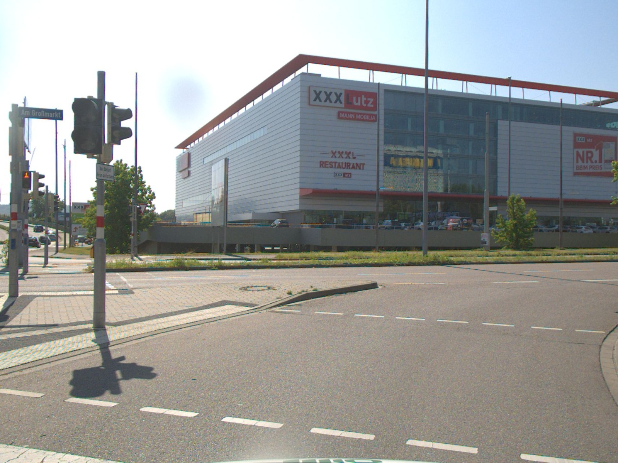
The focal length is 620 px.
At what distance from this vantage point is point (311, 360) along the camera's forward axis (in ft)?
23.2

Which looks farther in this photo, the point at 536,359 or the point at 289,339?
the point at 289,339

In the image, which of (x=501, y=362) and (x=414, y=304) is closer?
(x=501, y=362)

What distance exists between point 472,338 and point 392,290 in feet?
16.4

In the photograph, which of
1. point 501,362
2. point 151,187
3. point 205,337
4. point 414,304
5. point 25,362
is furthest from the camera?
point 151,187

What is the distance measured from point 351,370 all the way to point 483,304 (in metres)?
6.09

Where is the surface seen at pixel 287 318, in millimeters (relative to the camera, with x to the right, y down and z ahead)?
(-345, 1332, 10039)

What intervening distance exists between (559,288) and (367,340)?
27.2 ft

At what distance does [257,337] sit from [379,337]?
1.67 meters

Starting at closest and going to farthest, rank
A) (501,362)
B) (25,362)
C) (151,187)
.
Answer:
(25,362)
(501,362)
(151,187)

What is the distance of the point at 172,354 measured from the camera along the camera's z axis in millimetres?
7229

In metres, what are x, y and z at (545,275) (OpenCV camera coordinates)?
(7.03, 1.25, 18.72)

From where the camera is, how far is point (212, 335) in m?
8.41

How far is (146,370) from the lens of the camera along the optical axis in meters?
6.43

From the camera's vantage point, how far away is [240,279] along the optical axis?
16659mm

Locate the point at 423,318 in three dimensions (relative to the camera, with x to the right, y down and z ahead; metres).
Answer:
(1.86, 1.35, 10.18)

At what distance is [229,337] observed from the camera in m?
8.44

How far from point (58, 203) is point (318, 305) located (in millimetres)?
20924

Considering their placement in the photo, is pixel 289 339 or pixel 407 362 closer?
pixel 407 362

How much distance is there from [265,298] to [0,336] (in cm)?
497

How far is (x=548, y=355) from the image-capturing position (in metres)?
7.68

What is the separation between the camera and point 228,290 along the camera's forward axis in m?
12.8

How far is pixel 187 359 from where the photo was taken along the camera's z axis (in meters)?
6.97
